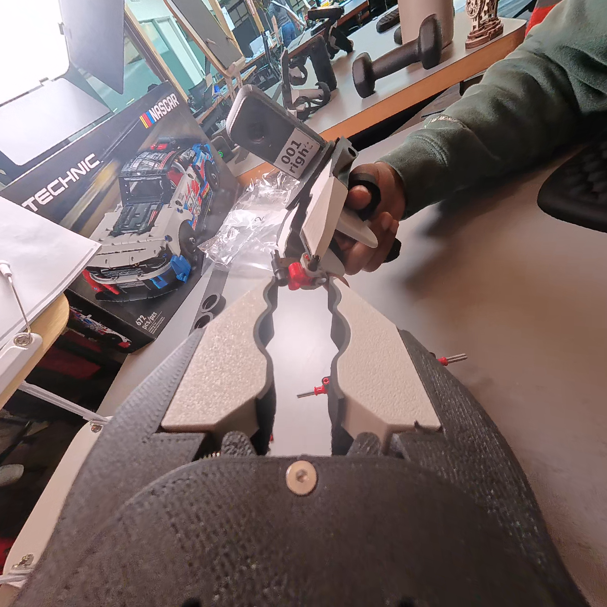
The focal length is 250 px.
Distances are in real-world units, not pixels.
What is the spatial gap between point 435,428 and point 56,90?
2.182 feet

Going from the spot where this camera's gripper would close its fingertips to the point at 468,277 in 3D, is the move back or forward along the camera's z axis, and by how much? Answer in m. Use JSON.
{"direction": "forward", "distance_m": 0.102}

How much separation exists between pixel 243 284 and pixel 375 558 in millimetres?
414

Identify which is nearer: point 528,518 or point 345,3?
point 528,518

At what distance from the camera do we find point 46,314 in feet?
0.86

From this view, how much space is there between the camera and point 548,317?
203 mm

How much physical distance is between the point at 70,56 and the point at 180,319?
450 mm

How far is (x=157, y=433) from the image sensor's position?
0.201 ft

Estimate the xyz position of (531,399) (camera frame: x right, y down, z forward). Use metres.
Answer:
(0.159, 0.067, 0.177)

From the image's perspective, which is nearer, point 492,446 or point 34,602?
point 34,602

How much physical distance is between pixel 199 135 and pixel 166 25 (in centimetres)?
613.6

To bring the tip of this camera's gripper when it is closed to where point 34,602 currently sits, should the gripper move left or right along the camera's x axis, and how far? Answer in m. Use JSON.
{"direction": "left", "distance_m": 0.041}

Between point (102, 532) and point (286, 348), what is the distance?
26.2cm

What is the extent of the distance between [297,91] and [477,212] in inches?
22.29

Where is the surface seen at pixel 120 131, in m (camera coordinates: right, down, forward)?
(-0.284, -0.266, 0.395)

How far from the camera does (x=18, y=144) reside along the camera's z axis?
37.0cm

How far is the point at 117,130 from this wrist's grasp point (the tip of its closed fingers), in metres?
0.45

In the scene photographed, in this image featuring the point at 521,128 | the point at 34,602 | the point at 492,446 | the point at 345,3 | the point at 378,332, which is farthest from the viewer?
the point at 345,3

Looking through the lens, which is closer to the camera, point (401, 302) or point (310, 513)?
point (310, 513)

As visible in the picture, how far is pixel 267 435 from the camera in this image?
0.802 ft

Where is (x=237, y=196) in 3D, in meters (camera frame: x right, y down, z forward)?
(-0.151, -0.244, 0.583)

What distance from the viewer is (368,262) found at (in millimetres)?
241

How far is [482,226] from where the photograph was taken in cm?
28.4

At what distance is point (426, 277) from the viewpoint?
0.28 meters

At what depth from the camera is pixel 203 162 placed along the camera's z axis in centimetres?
50.8

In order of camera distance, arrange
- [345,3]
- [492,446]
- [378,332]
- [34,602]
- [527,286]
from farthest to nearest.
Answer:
[345,3], [527,286], [378,332], [492,446], [34,602]

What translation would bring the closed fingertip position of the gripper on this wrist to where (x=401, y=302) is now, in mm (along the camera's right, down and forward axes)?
(105, 13, 120)
